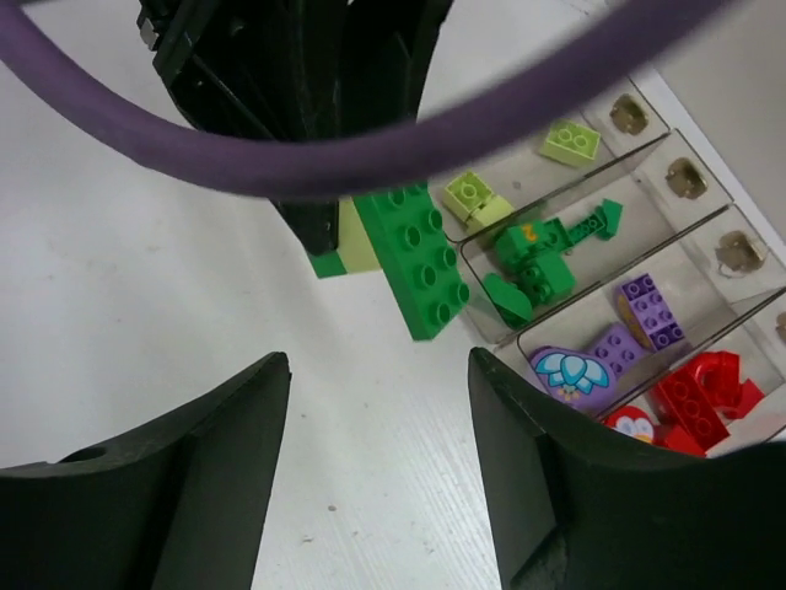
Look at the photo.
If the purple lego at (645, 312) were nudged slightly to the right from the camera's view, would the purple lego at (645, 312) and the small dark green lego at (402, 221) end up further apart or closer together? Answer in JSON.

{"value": "further apart"}

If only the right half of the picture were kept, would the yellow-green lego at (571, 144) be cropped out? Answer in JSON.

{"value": "no"}

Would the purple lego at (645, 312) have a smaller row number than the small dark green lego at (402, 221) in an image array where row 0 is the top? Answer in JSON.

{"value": "no"}

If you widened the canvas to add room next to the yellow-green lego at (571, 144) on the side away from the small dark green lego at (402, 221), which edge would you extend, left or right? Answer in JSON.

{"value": "right"}

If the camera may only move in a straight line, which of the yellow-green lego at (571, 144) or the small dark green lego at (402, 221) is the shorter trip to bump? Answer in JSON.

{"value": "the small dark green lego"}

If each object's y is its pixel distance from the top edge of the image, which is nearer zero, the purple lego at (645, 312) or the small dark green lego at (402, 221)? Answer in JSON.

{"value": "the small dark green lego"}

